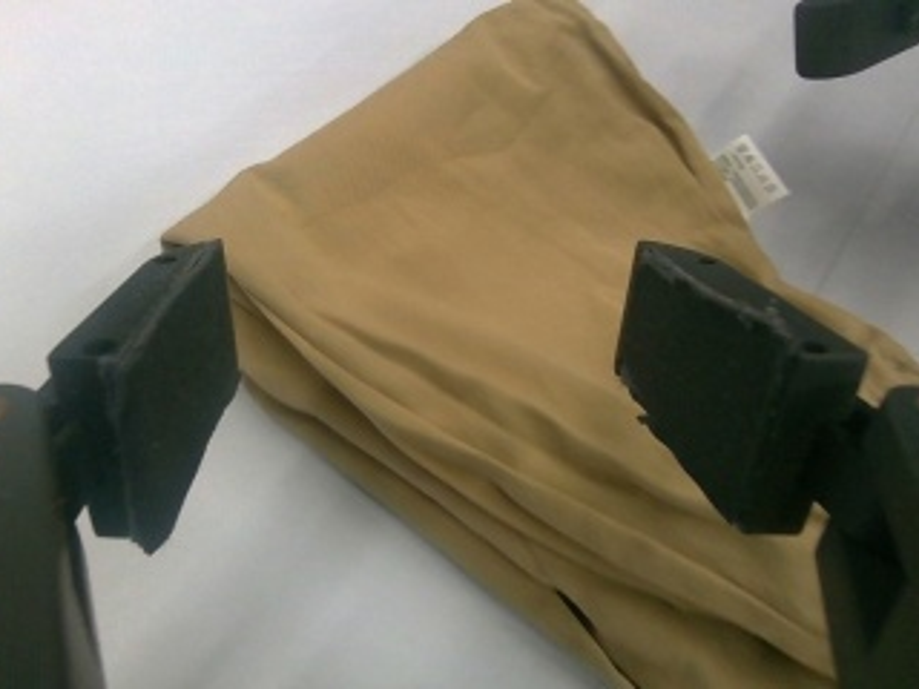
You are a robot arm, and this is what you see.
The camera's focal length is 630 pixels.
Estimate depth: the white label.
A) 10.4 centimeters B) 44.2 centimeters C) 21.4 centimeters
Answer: C
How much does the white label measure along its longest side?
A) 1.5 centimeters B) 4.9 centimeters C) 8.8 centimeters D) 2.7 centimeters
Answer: D
